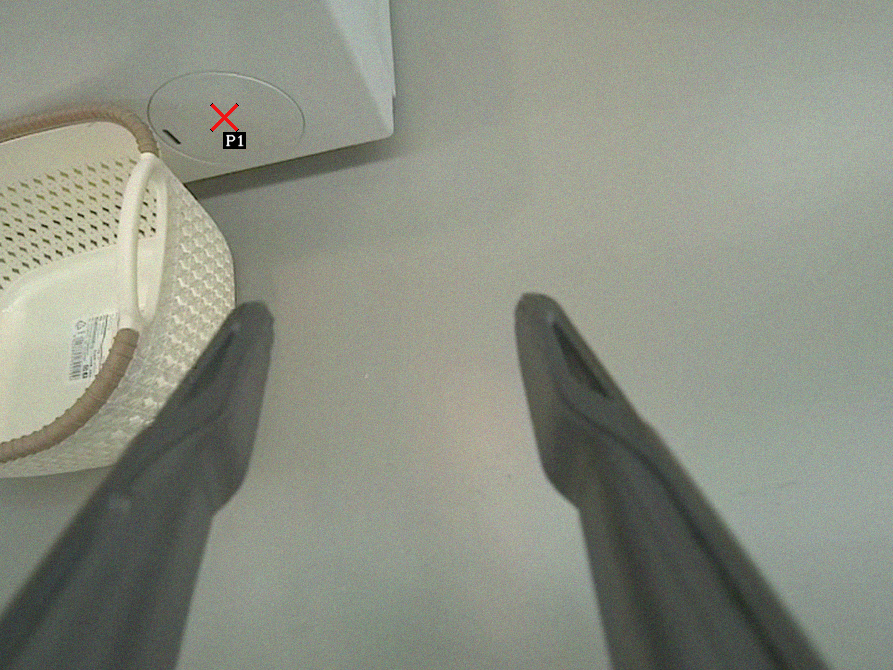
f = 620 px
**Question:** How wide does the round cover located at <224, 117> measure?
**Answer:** 4.3 in

